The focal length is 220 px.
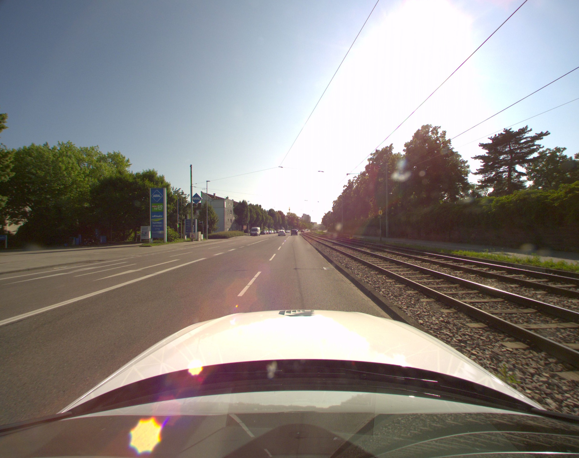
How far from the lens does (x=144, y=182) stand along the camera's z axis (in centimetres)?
3107

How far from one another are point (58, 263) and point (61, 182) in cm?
2612

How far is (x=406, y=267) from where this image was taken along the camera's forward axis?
354 inches

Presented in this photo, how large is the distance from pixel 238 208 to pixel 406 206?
4728 centimetres

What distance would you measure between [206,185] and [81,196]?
1730 cm

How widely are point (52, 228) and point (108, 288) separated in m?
37.5

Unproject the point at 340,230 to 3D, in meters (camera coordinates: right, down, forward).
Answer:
(13.62, 0.76, 62.97)

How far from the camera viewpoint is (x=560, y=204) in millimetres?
10969

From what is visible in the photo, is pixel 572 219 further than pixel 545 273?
Yes

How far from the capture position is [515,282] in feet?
19.8

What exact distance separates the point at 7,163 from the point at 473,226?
3868 centimetres

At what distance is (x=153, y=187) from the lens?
3121cm

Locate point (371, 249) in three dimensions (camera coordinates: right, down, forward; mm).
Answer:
(6179, 1663, 17212)

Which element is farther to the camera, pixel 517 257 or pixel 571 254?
pixel 571 254

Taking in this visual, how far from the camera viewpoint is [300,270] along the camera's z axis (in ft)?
26.8

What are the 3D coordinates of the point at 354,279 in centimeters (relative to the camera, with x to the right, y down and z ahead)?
(179, 149, 637)

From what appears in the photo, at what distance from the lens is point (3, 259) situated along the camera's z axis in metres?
13.7

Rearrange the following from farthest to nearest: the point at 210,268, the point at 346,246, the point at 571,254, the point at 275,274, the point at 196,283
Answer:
the point at 346,246 > the point at 571,254 > the point at 210,268 > the point at 275,274 > the point at 196,283

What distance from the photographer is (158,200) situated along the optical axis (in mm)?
26717

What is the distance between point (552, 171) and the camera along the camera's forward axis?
45265 mm

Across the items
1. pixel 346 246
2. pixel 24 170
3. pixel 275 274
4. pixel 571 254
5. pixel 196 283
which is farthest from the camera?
pixel 24 170

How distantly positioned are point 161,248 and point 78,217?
20857 millimetres
